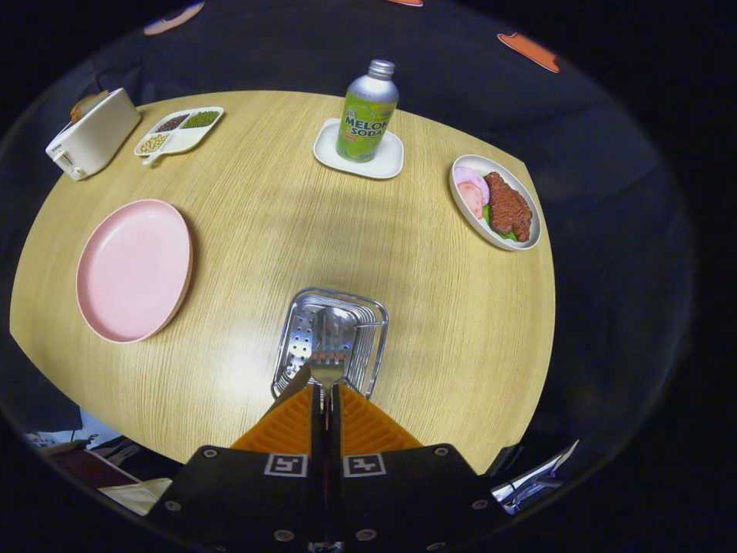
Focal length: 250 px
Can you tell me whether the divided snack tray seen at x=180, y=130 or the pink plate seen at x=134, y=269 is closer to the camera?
pink plate
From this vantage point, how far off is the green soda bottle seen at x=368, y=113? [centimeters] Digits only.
23.5
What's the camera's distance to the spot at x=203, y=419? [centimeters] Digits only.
19.4
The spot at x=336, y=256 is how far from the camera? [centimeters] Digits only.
29.0
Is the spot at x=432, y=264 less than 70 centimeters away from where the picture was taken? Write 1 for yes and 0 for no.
1
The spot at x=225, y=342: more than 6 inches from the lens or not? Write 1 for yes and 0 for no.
1
